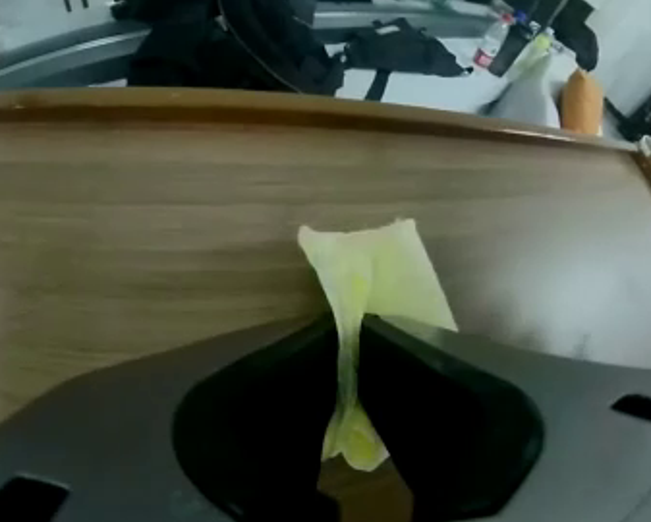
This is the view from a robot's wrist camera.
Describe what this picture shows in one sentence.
A dark two-fingered gripper pinches a thin, pale yellow piece of material above a wood-grain surface, with black items, a bottle and other clutter beyond the far edge.
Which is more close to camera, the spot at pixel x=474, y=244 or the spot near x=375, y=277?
The spot near x=375, y=277
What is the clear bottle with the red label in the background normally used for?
It is normally used for holding a liquid, such as a drink.
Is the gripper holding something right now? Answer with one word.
Yes
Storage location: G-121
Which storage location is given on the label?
The storage location given is G-121.
